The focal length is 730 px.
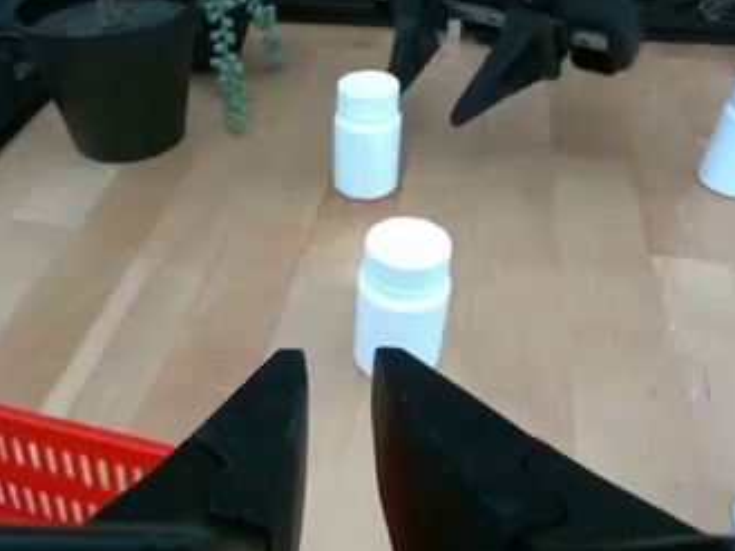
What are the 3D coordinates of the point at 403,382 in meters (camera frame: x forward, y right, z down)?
(0.093, 0.004, 0.013)

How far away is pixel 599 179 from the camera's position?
47.4 centimetres

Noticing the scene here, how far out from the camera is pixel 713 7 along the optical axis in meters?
0.622

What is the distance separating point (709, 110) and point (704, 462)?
320mm

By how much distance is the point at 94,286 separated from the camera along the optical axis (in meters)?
0.373

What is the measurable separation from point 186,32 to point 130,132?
7.4 centimetres

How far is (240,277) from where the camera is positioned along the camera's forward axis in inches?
15.20

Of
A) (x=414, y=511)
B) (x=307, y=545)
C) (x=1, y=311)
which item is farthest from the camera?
(x=1, y=311)

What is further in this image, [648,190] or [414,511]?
[648,190]

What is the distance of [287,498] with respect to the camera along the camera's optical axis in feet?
0.237

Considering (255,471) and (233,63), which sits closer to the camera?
(255,471)

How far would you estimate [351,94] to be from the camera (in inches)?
16.10

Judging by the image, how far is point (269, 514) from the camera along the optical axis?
0.061m

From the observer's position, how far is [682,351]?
0.362 m

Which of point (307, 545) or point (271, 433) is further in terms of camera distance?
point (307, 545)

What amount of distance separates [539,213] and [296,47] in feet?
0.933

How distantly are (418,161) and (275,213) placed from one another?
0.355 ft

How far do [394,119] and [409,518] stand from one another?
14.07 inches

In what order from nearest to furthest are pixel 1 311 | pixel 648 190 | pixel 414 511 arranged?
pixel 414 511
pixel 1 311
pixel 648 190

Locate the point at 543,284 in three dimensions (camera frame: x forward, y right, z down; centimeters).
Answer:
(39.4, 8.9, 0.4)

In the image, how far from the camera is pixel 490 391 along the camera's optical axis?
1.102 feet

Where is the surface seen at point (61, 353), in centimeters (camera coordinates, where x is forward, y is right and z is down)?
(33.6, -14.9, 3.8)

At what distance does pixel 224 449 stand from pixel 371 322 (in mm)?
246
